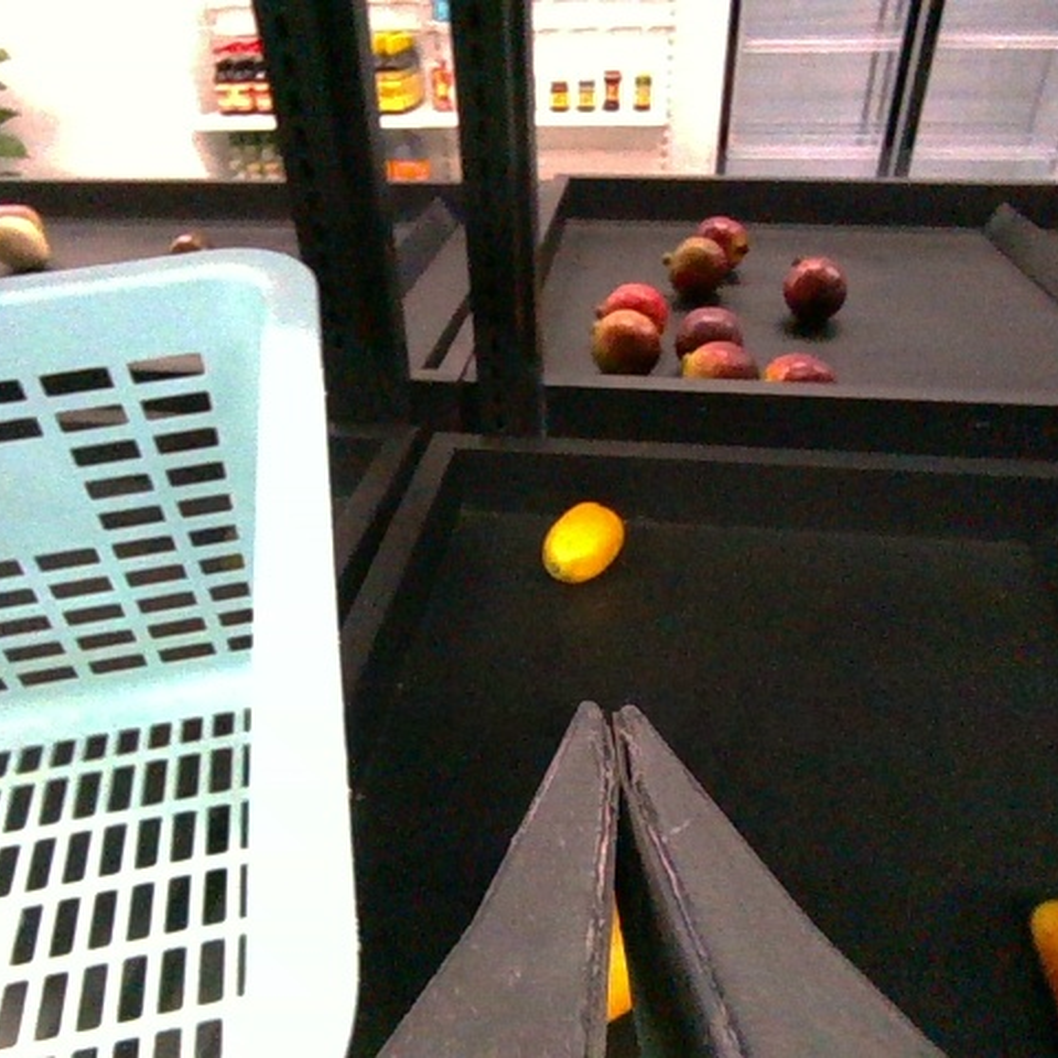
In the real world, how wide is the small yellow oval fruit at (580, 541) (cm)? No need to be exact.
8 cm
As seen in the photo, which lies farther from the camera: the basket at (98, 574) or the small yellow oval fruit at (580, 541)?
the small yellow oval fruit
